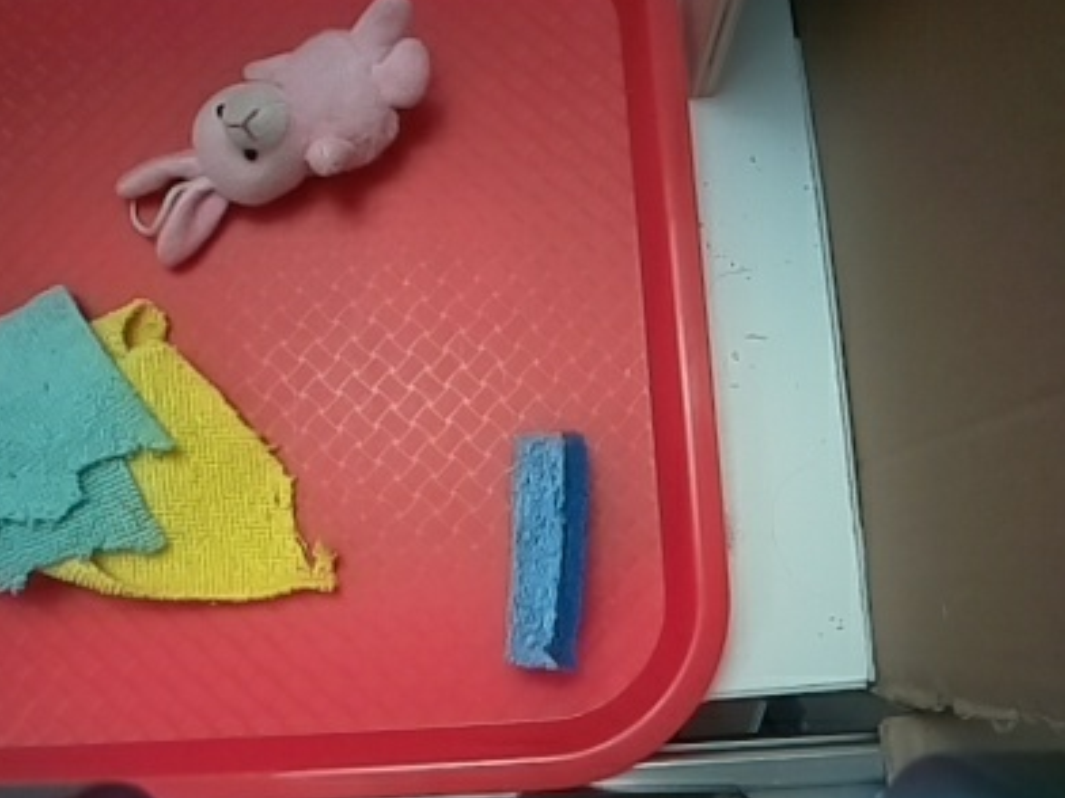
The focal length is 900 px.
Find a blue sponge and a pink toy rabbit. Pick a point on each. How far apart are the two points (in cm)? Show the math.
Blue sponge: at (547, 549), depth ≈ 27.6 cm
Pink toy rabbit: at (286, 118), depth ≈ 27.8 cm
Difference in the image plane ≈ 15.8 cm
Depth difference = 27.8 - 27.6 = 0.2 cm
Total distance = √(difference in the image plane² + depth difference²) = √(15.8² + 0.2²) = 15.8 cm
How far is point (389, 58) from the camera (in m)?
0.28
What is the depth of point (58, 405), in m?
0.28
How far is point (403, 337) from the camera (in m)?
0.30
